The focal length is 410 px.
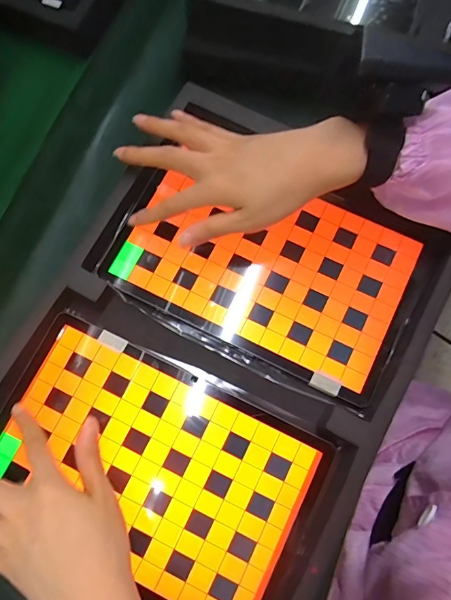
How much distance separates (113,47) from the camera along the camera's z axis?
466 mm

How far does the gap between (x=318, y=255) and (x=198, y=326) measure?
0.124 m

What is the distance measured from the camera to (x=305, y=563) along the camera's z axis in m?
0.288

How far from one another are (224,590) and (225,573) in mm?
12

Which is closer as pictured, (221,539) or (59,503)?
(59,503)

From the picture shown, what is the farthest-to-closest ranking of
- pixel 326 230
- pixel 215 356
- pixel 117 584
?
1. pixel 326 230
2. pixel 215 356
3. pixel 117 584

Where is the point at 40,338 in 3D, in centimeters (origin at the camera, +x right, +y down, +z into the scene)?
(-15.5, 3.3, 33.5)

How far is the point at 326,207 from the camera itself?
1.260 feet

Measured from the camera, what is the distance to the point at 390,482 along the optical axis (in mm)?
404

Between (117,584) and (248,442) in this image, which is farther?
(248,442)

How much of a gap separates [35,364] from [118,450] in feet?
0.325

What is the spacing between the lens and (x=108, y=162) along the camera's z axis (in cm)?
39.2

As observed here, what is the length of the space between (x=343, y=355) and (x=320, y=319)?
35 millimetres

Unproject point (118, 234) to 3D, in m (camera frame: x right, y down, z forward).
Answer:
(-0.095, -0.057, 0.368)

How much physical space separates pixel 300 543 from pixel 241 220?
0.815ft

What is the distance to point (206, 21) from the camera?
1.295ft

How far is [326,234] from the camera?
378 millimetres

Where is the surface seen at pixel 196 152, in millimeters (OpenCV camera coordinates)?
(-24, -117, 342)

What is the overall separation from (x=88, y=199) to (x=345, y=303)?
0.826 feet

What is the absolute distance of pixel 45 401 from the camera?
1.044 feet

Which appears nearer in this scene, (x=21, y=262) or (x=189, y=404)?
(x=189, y=404)

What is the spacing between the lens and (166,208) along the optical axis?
34.8 centimetres

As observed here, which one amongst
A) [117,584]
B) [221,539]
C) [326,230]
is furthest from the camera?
[326,230]
